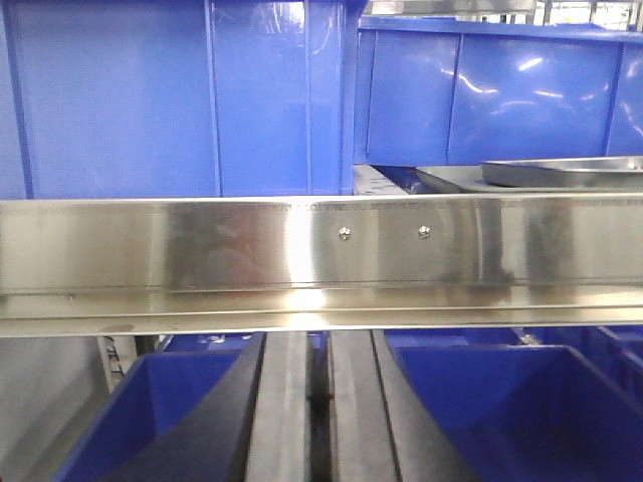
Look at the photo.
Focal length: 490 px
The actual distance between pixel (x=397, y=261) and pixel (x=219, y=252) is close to 12.5 centimetres.
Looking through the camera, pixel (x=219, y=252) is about 34.5 centimetres away.
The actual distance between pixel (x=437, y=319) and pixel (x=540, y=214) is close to 10.3 centimetres.
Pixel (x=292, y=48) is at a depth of 35.2 centimetres.
